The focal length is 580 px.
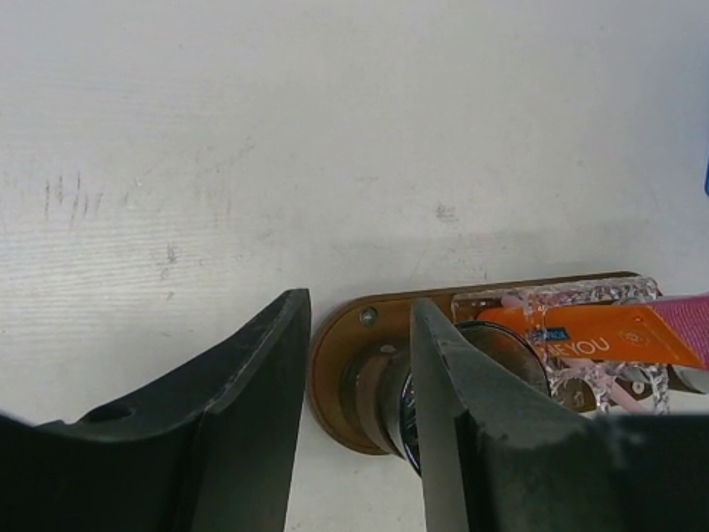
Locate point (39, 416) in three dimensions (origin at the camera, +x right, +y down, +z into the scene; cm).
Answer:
(-17.3, 8.2, 32.7)

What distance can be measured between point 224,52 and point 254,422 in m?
0.34

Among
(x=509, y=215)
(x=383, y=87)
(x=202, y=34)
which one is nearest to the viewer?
(x=202, y=34)

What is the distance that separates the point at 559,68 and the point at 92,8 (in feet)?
1.17

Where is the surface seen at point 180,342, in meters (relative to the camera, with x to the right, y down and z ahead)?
(-0.104, 0.046, 0.356)

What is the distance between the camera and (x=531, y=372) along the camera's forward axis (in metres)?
0.28

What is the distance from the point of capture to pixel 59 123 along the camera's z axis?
0.34m

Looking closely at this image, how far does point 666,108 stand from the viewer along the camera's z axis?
518 mm

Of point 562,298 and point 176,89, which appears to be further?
point 176,89

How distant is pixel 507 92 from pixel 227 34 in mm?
221

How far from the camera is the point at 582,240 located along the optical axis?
470 millimetres

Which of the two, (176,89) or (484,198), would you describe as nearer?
(176,89)

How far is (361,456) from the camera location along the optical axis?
390 mm

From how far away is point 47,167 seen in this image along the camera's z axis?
0.34m

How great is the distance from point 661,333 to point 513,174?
0.21 m

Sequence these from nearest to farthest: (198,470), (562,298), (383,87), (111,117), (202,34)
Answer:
(198,470), (562,298), (111,117), (202,34), (383,87)

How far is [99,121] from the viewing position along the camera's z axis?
0.35m

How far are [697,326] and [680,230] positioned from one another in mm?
258

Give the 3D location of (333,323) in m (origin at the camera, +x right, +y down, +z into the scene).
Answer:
(-0.012, 0.035, 0.361)

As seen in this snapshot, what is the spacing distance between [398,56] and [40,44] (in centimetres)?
23.4

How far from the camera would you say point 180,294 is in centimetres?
35.8

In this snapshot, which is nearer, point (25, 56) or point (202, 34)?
point (25, 56)

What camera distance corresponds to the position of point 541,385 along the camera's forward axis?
28.2 cm
